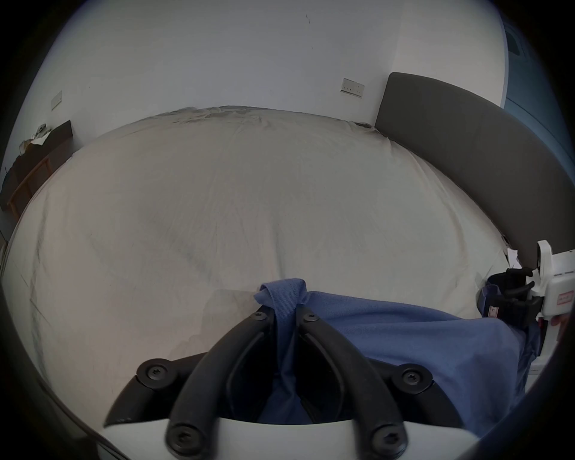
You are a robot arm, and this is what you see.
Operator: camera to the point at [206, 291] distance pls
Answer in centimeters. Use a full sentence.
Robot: The distance from the camera to the point at [206, 291] is 11.0 cm.
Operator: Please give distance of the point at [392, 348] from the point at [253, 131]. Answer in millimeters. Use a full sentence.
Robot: The estimated distance from the point at [253, 131] to the point at [392, 348] is 515 mm.
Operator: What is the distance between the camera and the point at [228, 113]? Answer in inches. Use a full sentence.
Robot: From the viewpoint of this photo, the point at [228, 113] is 24.0 in away.
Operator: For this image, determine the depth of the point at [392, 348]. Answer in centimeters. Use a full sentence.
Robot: The point at [392, 348] is at a depth of 9.7 cm.
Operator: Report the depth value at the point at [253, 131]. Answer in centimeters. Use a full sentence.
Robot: The depth of the point at [253, 131] is 41.2 cm.
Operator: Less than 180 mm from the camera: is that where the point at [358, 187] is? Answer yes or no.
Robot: No.
